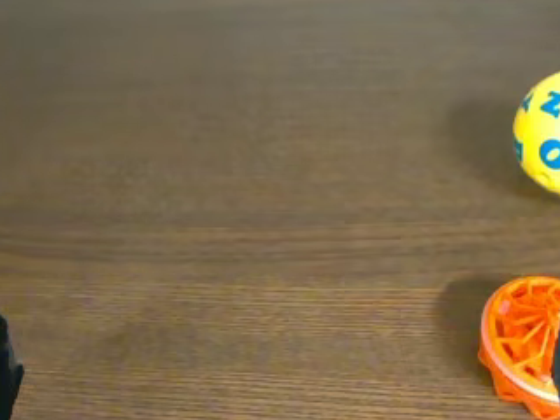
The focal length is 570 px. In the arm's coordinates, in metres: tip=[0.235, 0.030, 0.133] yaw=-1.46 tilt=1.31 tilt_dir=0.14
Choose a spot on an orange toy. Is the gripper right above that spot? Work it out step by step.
Orange toy: at (531, 300)
Where the gripper would land: below the picture
Gap right in the picture ≈ 0.084 m
Gap up in the picture ≈ 0.080 m
Picture right, in the arm's axes = (cos(yaw), sin(yaw)) = (cos(-1.46), sin(-1.46)) = (0.111, -0.994)
Picture up, in the arm's axes = (-sin(yaw), cos(yaw)) = (0.994, 0.111)
Move = gap right × picture right + gap up × picture up = 0.084 × (0.111, -0.994) + 0.080 × (0.994, 0.111) = (0.089, -0.075) m
Target = tip + move = (0.235, 0.030) + (0.089, -0.075) = (0.324, -0.045) m
Length of the move = √(0.089² + (-0.075)²) = 0.116 m
Lined up (within 0.02 m)? 0.116 ≥ 0.02, so no
